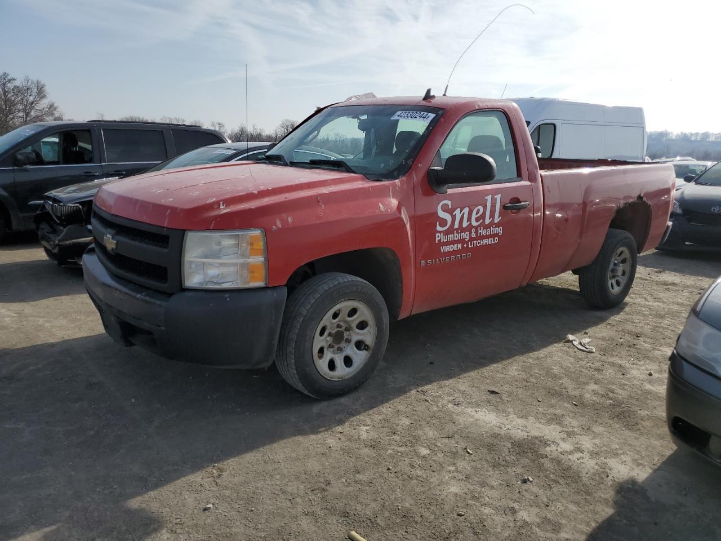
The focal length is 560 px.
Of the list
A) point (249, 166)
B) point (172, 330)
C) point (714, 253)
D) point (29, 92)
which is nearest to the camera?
point (172, 330)

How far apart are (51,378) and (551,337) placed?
385 cm

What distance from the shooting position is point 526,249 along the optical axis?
4.39 meters

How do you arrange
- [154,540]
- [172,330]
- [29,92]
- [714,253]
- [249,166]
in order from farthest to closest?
[29,92], [714,253], [249,166], [172,330], [154,540]

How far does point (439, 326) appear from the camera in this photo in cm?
491

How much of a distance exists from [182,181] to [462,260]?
77.6 inches

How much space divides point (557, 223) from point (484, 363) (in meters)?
1.38

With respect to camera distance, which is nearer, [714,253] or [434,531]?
[434,531]

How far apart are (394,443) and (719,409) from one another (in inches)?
60.9

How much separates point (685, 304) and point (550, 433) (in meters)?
3.68

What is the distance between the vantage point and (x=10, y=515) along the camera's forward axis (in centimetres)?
239

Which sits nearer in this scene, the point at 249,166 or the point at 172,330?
the point at 172,330

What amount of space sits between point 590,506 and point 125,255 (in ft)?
9.18

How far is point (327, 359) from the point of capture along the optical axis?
3.41 meters

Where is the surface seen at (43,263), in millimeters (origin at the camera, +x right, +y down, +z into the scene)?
(-3933, -87, 6883)

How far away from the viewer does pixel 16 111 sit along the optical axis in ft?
103

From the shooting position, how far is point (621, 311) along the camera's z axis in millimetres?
5633

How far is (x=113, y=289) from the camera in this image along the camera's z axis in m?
3.24

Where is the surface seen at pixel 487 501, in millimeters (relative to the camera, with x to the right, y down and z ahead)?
(594, 1078, 2596)

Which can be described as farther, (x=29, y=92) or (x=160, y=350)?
(x=29, y=92)

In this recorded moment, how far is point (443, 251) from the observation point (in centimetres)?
382

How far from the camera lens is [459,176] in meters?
3.62

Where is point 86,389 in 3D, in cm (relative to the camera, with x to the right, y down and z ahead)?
(-175, 76, 354)
